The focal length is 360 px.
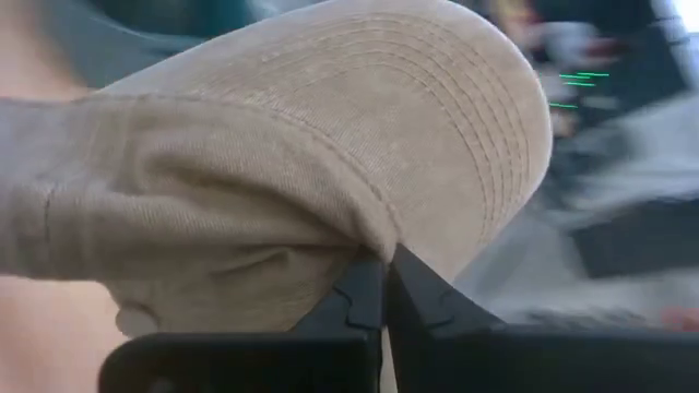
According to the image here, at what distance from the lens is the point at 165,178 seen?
0.334 feet

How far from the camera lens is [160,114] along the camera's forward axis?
0.103 meters

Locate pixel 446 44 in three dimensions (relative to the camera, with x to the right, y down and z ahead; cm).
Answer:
(3.4, -5.3, 12.1)

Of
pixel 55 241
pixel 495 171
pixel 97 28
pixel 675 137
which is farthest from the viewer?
pixel 675 137

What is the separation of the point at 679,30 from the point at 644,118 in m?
0.640

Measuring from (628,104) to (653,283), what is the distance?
5.251ft

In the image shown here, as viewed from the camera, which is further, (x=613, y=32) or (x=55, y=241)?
(x=613, y=32)

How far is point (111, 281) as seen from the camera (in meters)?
0.111

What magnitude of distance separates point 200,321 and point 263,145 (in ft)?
0.205

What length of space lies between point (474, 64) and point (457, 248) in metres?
0.064

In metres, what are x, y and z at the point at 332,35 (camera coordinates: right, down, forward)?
(-0.005, -0.054, 0.116)

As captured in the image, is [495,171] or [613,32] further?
[613,32]

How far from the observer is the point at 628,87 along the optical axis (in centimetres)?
264.0

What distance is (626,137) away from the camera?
9.396 feet

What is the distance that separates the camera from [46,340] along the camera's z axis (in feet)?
0.916

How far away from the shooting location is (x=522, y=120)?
5.00 inches

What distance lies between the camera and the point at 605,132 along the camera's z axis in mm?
2878
